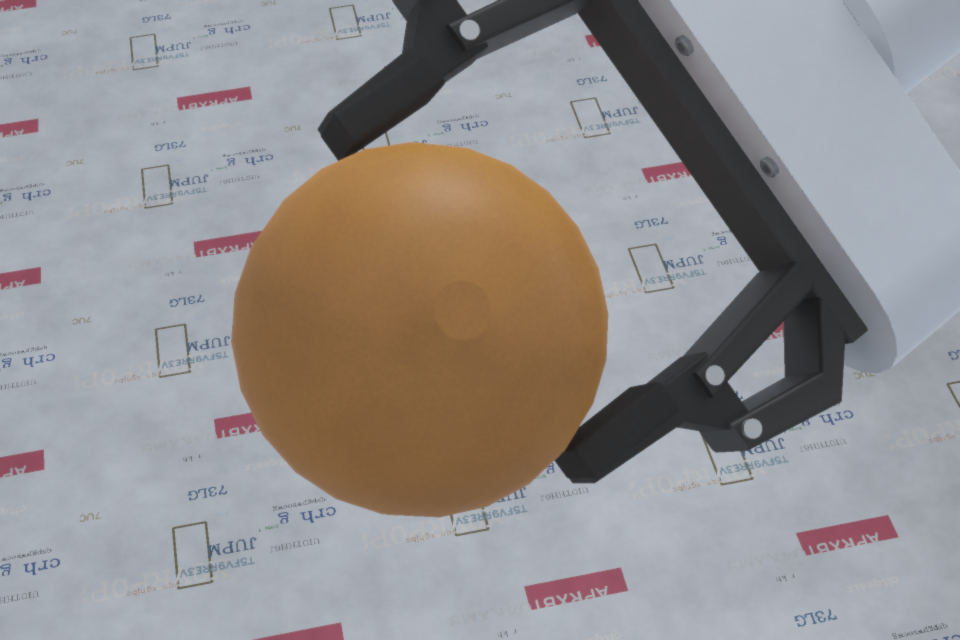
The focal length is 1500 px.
Query: How distant is point (498, 35) from point (78, 528), in m? Just the number.
Result: 1.12
Query: Is point (498, 35) farther from the camera than point (792, 458)? Answer yes or no.
Result: no
Query: From the camera, how far is point (552, 353), in m? Just the number.
Result: 0.30
Query: What depth would a depth sensor at the camera report for point (311, 469), in m? Just the number.
Result: 0.31
Query: Find the real distance, not the image one, between point (666, 346) and point (11, 316). (in m) Just the number.
Result: 0.67
